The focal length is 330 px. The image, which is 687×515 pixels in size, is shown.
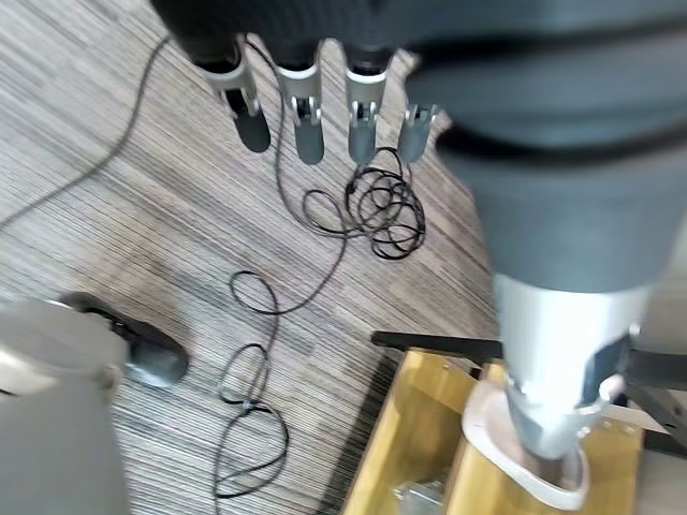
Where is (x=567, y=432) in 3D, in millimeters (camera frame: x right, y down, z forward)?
(85, 61, 131)

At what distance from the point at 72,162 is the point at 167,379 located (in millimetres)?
372

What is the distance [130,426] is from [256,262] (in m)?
0.333

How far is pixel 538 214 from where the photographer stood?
71mm

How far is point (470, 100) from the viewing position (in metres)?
0.062

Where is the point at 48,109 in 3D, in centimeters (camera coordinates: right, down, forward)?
(-46.8, -25.9, 52.0)

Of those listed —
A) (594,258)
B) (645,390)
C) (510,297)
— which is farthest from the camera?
(645,390)

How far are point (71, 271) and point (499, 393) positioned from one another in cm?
65.0

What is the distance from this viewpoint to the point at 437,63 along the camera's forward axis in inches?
2.43

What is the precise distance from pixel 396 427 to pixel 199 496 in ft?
1.182

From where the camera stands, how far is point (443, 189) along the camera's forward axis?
0.887 meters

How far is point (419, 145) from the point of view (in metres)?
0.147

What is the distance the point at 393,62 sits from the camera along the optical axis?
2.775ft

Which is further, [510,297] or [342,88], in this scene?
[342,88]

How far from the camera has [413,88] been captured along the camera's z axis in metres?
0.069

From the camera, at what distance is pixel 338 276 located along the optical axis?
28.41 inches

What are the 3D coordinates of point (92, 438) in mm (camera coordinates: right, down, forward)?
(-147, 93, 193)

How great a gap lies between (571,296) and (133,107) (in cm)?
70.7

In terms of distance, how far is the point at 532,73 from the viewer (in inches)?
2.41

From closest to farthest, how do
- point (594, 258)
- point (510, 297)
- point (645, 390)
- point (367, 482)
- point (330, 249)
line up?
1. point (594, 258)
2. point (510, 297)
3. point (645, 390)
4. point (367, 482)
5. point (330, 249)

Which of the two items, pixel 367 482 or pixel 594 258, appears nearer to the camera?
pixel 594 258

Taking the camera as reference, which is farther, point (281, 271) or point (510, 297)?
point (281, 271)
